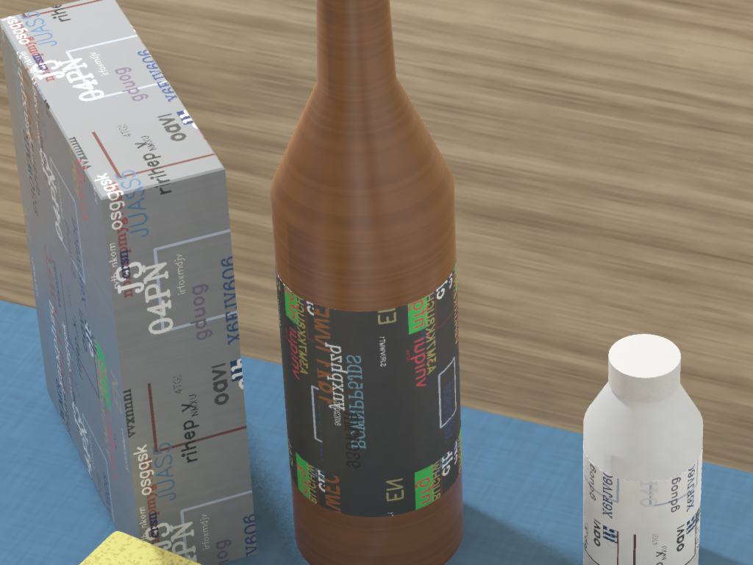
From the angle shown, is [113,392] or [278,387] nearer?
[113,392]

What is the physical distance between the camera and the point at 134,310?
1.180m

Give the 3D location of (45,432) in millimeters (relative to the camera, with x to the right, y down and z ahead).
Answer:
(-157, 71, 1357)

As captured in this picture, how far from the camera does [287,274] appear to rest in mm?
1182

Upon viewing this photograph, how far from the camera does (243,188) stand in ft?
4.951

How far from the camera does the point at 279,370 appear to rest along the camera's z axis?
1389 millimetres

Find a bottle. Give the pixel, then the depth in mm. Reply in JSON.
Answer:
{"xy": [642, 460], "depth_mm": 1196}

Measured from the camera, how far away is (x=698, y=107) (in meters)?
1.366

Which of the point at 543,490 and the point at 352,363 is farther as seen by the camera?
the point at 543,490

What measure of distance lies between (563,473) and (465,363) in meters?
0.208

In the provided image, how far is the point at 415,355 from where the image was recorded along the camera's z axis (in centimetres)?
119.2

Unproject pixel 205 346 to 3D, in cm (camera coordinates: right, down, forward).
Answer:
(-7.2, 2.7, 120.5)

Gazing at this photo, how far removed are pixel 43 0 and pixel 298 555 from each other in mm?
369

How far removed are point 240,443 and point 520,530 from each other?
13.8 centimetres

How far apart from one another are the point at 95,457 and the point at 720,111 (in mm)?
337

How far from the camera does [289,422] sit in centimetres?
123.9

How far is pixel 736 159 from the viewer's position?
137.4 centimetres

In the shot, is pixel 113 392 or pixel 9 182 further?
pixel 9 182
